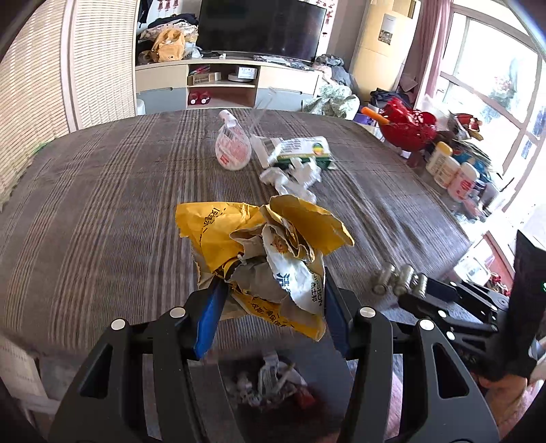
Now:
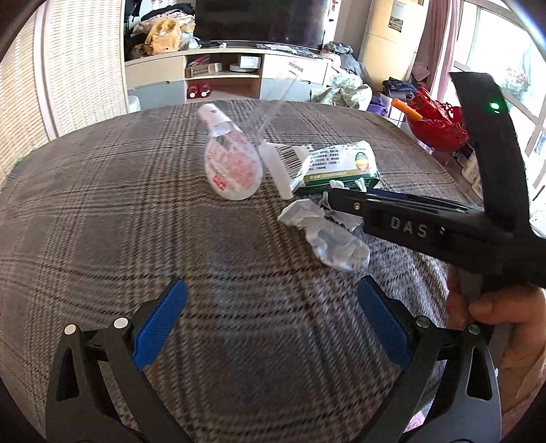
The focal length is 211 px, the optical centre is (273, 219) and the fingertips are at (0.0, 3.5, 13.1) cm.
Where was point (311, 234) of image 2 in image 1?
[277, 184]
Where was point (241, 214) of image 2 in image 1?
[237, 178]
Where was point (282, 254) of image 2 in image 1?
[261, 198]
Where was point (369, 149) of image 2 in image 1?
[324, 141]
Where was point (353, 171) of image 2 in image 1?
[310, 154]
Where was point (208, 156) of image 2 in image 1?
[217, 144]
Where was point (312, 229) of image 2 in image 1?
[278, 181]
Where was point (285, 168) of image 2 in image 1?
[265, 150]
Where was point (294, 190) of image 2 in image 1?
[270, 163]
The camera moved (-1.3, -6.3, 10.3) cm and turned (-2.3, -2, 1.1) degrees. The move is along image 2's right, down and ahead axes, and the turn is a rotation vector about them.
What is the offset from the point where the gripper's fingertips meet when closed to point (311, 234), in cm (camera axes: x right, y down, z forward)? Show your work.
In image 1: (277, 184)
Lens distortion: small
Corrected for the turn = (277, 184) rotated by (2.3, 2, -1.1) degrees = (284, 175)
Shift in y = 175 − 234 = -59 px
Pixels from centre = 175 − 219 = -44 px
Depth = (focal length × move down − pixels from centre × move ahead) ÷ shift = (211 × (-6.3) − (-44) × 10.3) ÷ (-59) = (-1329.3 − (-453.2)) ÷ (-59) = -876.1 ÷ (-59) = 14.8 cm
Right of the camera = (x − centre x) × depth ÷ focal length = (311 − 273) × 14.8 ÷ 211 = 2.7 cm
Down from the camera = (y − centre y) × depth ÷ focal length = (234 − 219) × 14.8 ÷ 211 = 1.1 cm
Offset = (right, down, depth) − fingertips = (2.7, 1.1, 14.8) − (0.0, 3.5, 13.1) = (2.7, -2.4, 1.7) cm
If I closed now, would that point be between the fingertips? no
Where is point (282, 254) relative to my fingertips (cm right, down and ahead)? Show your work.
In image 1: (261, 198)
Lens distortion: small
Corrected for the turn = (261, 198) rotated by (2.3, 2, -1.1) degrees = (268, 190)
Shift in y = 190 − 254 = -64 px
Pixels from centre = 190 − 219 = -29 px
Depth = (focal length × move down − pixels from centre × move ahead) ÷ shift = (211 × (-6.3) − (-29) × 10.3) ÷ (-64) = (-1329.3 − (-298.7)) ÷ (-64) = -1030.6 ÷ (-64) = 16.1 cm
Right of the camera = (x − centre x) × depth ÷ focal length = (282 − 273) × 16.1 ÷ 211 = 0.7 cm
Down from the camera = (y − centre y) × depth ÷ focal length = (254 − 219) × 16.1 ÷ 211 = 2.7 cm
Offset = (right, down, depth) − fingertips = (0.7, 2.7, 16.1) − (0.0, 3.5, 13.1) = (0.7, -0.8, 3.0) cm
If I closed now, would that point be between the fingertips? no
